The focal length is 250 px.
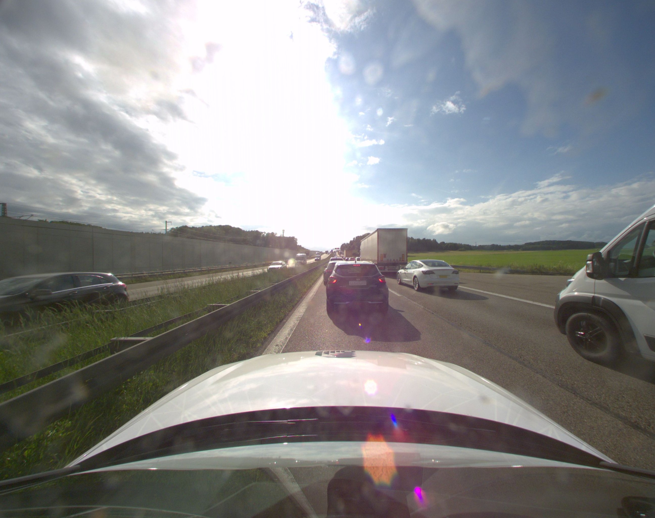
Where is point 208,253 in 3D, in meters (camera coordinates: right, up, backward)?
(-24.20, 0.76, -47.90)

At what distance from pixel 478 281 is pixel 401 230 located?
25.6ft

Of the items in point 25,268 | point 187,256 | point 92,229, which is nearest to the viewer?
point 25,268

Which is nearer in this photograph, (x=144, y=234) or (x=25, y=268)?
(x=25, y=268)

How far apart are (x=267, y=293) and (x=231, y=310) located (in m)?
2.52

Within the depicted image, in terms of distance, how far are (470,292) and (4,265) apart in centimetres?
3152

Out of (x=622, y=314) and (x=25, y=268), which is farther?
(x=25, y=268)

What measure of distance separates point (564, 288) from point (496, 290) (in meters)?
7.96

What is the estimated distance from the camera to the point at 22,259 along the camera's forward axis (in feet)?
63.8

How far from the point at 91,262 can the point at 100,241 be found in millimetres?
2433

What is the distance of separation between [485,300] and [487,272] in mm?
17999

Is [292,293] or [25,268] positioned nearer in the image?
[292,293]

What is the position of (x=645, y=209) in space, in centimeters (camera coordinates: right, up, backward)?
(381, 58, -298)

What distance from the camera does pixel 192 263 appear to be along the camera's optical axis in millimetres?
42371

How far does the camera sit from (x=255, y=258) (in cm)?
7597

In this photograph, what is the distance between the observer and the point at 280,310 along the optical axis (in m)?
6.79

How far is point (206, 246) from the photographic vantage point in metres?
47.2

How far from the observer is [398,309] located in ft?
23.8

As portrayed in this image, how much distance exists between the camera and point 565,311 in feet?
13.1

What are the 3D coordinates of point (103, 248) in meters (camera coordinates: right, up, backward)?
(-24.49, 0.94, -26.30)

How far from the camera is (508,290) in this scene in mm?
10814

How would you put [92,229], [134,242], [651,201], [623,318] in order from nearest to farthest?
[651,201], [623,318], [92,229], [134,242]

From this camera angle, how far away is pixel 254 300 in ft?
19.7
